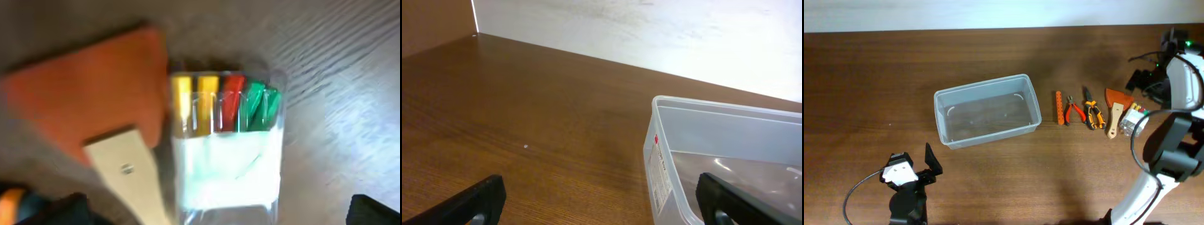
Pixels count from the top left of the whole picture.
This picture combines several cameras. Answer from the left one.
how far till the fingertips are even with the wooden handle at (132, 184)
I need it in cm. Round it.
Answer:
8 centimeters in the pointing direction.
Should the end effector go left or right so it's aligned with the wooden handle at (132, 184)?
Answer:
It's left for the wooden handle at (132, 184).
